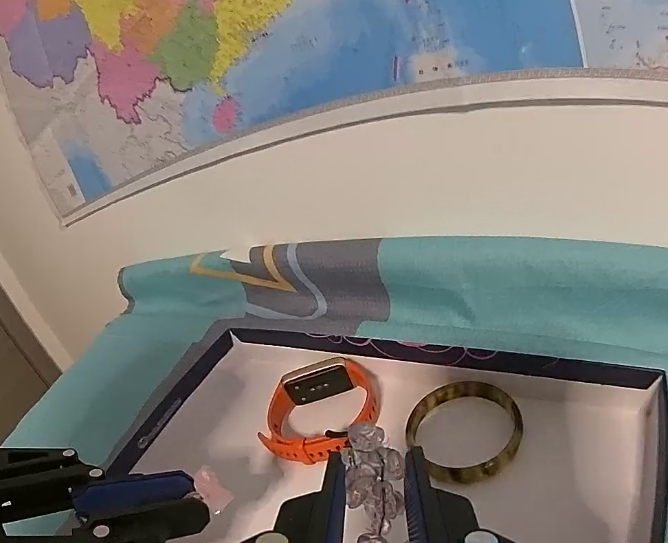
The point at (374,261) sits 32.3 cm from the camera.
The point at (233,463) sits 23.6 cm from the camera.
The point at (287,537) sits 7.1 cm from the camera.
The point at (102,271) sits 66.5 cm from the camera.
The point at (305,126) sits 31.2 cm from the camera.
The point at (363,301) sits 34.9 cm from the camera.
